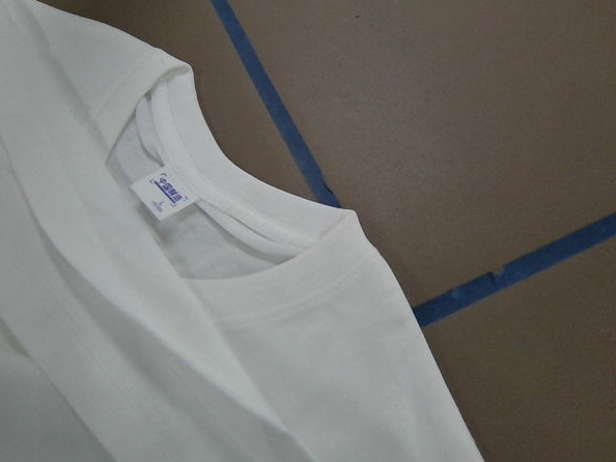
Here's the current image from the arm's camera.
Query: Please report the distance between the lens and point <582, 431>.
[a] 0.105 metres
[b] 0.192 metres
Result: [b] 0.192 metres
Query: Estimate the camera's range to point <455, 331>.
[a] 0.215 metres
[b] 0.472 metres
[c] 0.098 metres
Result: [a] 0.215 metres
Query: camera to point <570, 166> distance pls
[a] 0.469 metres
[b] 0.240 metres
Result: [b] 0.240 metres
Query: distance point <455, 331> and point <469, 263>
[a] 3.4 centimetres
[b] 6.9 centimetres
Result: [a] 3.4 centimetres
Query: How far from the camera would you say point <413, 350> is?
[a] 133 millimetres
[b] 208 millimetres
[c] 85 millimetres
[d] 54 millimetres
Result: [b] 208 millimetres
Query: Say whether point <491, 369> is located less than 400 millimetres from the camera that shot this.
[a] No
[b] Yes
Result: [b] Yes
